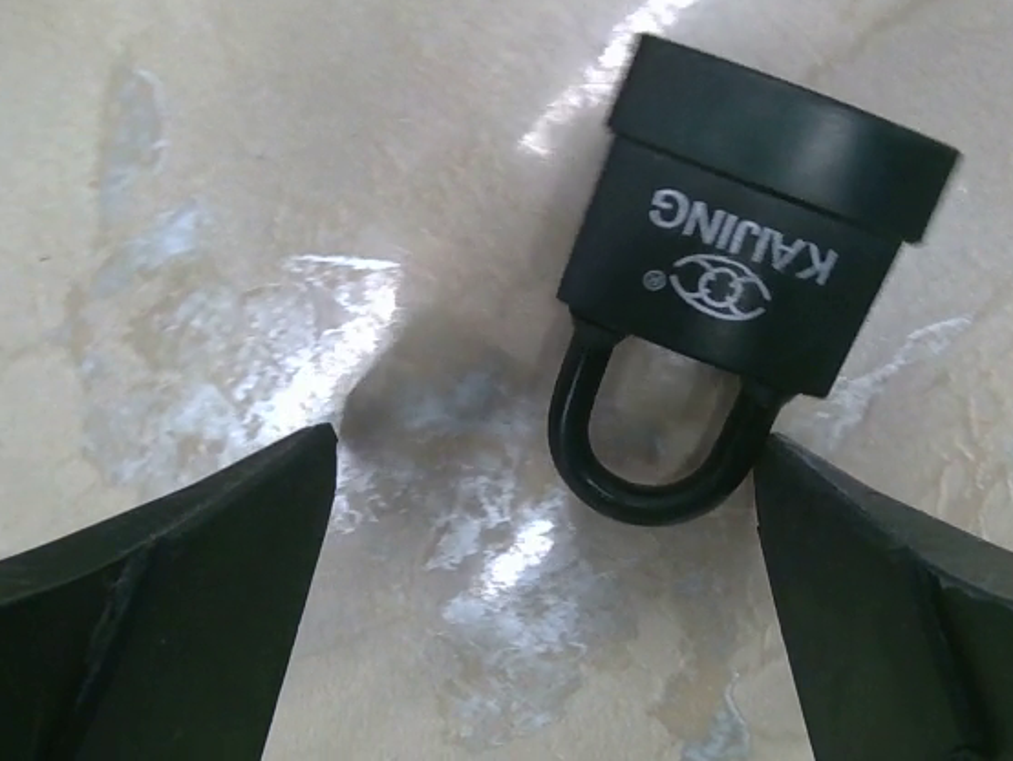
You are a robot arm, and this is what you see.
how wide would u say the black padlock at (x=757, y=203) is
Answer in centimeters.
about 5.0 centimeters
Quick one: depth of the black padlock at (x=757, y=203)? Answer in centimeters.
about 11.4 centimeters
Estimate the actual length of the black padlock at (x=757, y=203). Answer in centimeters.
about 8.9 centimeters
